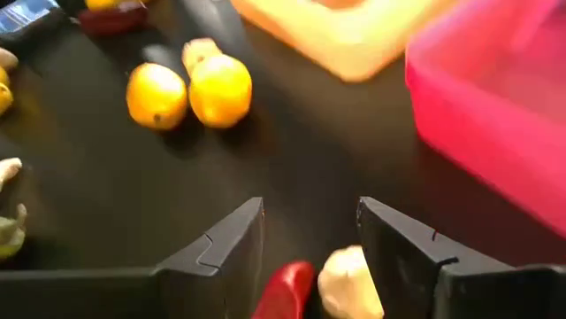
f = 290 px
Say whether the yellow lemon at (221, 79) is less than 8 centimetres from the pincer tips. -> No.
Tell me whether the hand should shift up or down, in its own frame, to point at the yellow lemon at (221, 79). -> Up.
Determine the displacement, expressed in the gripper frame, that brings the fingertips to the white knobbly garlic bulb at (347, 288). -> Right by 1.8 centimetres; down by 5.2 centimetres; forward by 1.4 centimetres.
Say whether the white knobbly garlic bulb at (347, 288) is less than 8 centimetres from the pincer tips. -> Yes.
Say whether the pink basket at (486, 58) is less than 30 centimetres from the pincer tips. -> Yes.
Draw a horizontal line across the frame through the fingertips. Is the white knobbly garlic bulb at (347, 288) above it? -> No.
